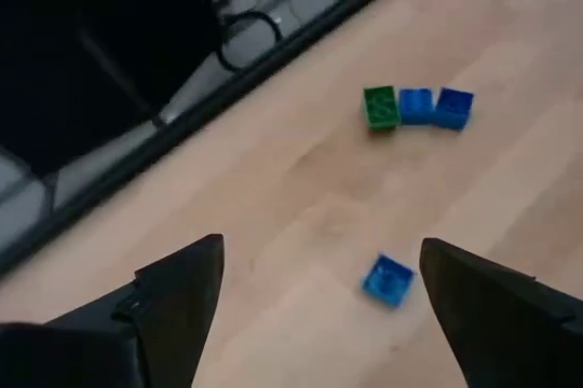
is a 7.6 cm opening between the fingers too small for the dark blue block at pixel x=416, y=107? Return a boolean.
false
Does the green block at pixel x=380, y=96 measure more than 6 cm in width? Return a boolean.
false
